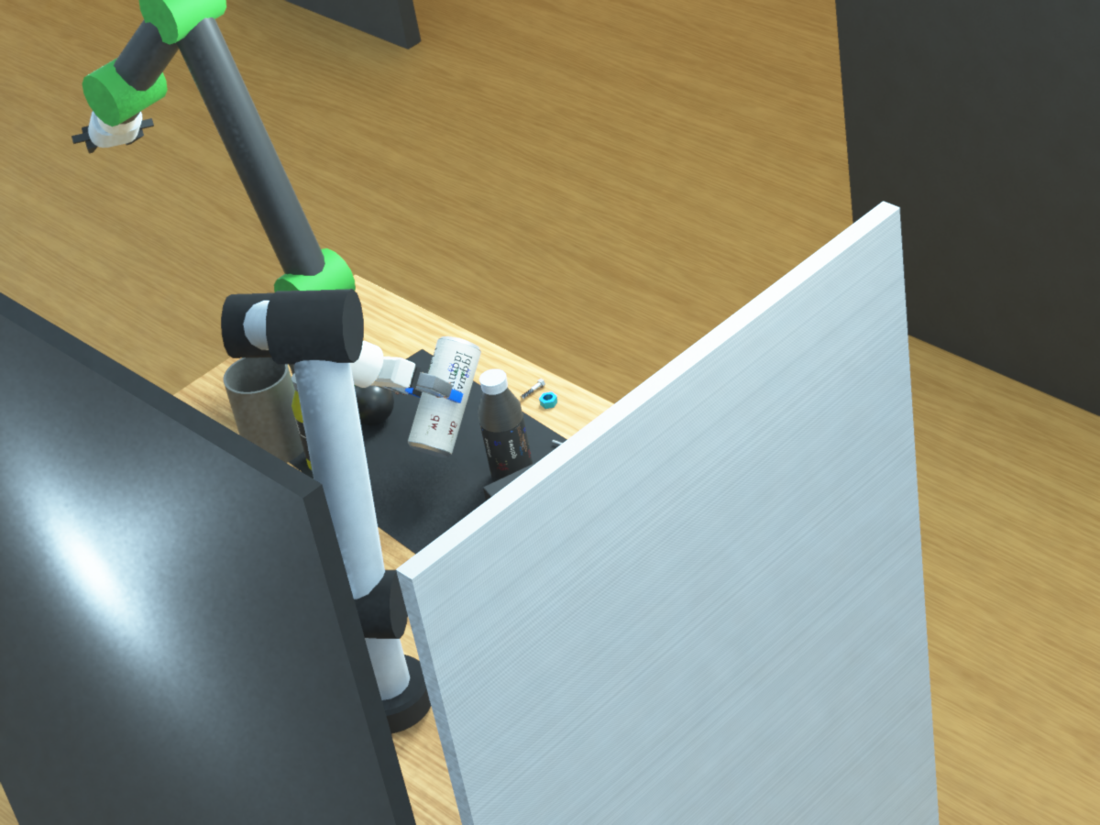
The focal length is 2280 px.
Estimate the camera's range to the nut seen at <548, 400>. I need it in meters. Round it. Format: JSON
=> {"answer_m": 2.8}
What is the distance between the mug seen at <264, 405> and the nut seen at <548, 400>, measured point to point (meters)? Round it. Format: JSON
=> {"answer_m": 0.3}
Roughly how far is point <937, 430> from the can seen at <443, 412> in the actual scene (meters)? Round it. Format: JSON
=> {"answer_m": 1.6}
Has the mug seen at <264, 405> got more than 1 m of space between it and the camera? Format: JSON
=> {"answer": true}
